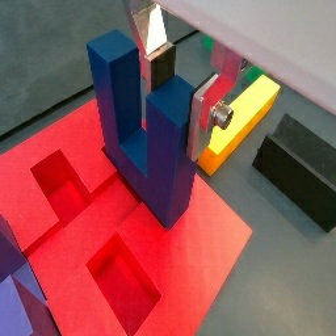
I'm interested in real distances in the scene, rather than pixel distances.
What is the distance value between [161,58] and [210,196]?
12.8 centimetres

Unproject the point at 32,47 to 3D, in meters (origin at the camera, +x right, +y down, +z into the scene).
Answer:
(-0.203, -0.141, 0.314)

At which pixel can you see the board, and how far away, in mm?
(79, 145), 238 mm

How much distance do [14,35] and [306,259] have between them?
464mm

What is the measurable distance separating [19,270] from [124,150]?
12.1 centimetres

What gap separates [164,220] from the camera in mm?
191

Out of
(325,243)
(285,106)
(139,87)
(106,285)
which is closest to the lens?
(139,87)

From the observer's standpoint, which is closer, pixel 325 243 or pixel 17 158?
pixel 17 158

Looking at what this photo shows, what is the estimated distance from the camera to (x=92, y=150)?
0.24 m

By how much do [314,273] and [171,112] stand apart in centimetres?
24.6

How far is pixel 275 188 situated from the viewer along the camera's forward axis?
0.997 ft

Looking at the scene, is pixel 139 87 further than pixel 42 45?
No

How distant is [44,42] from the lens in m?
0.32

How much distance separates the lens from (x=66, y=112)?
0.34m

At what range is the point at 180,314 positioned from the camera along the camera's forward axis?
164 millimetres

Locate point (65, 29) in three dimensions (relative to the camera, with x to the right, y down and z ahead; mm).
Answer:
(-166, -176, 340)

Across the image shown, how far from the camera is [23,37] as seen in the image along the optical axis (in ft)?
1.00

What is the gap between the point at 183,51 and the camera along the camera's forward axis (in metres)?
0.47
